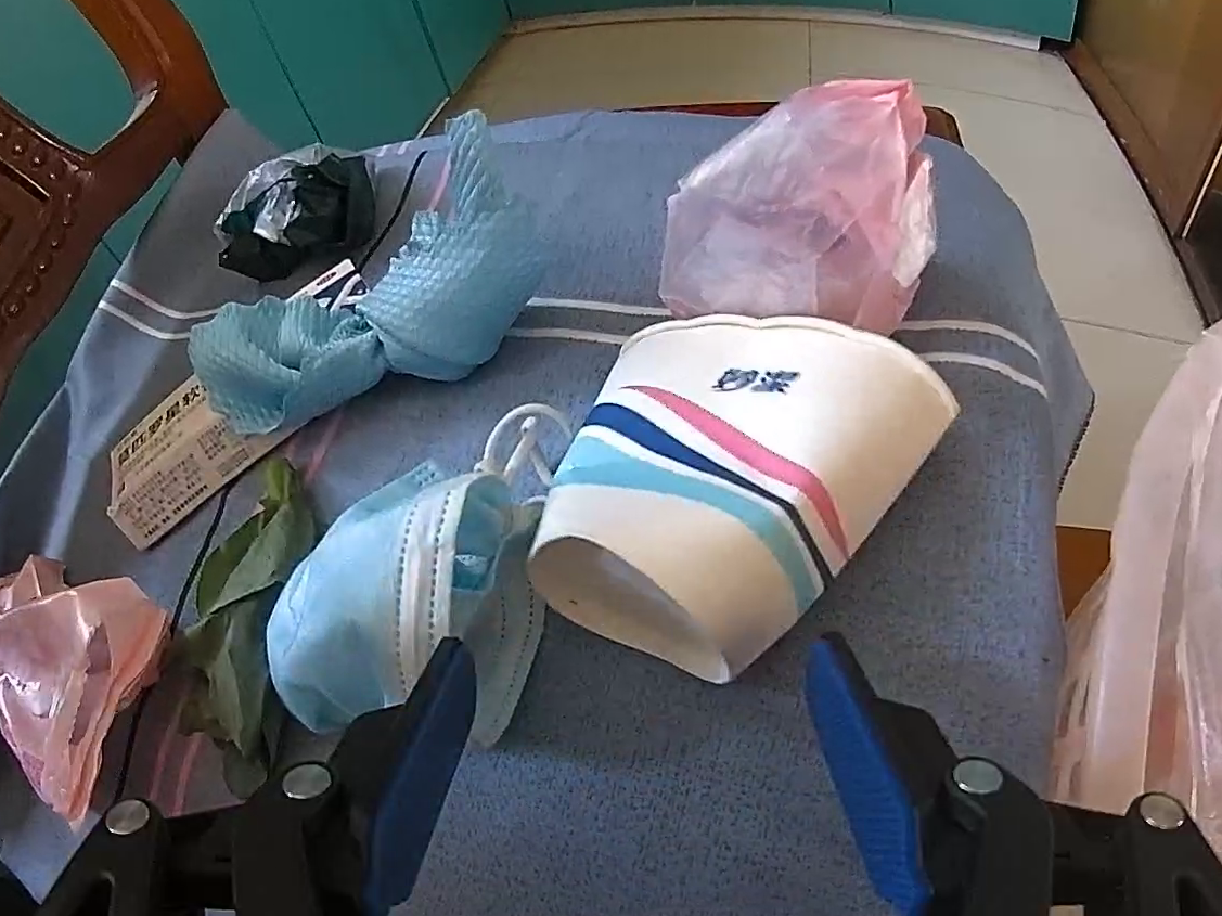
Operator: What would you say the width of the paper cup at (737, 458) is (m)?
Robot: 0.066
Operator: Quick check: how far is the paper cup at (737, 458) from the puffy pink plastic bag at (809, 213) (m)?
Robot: 0.064
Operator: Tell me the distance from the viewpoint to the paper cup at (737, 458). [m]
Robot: 0.133
